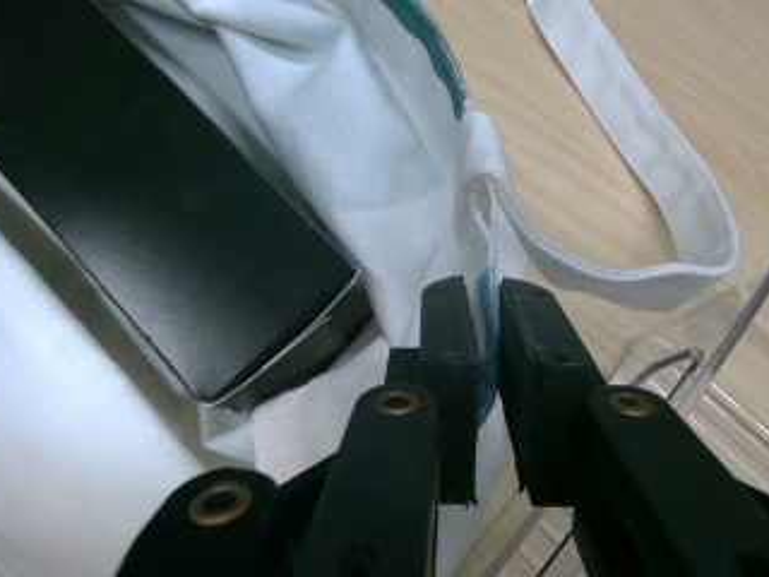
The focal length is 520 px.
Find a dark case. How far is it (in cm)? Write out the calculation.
Pixel: (227, 280)
Edges: (65, 246), (200, 112)
Size in pixels = √((200 - 65)² + (246 - 112)²) = 190 px
Real size ≈ 4.9 cm
Distance from the camera = focal length × real size / size in pixels = 520 × 4.9 / 190 = 13.4 cm
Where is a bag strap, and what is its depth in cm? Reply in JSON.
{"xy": [698, 193], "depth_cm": 21.6}
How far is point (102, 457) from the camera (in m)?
0.136
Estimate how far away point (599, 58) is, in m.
0.231
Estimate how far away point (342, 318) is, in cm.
13.0
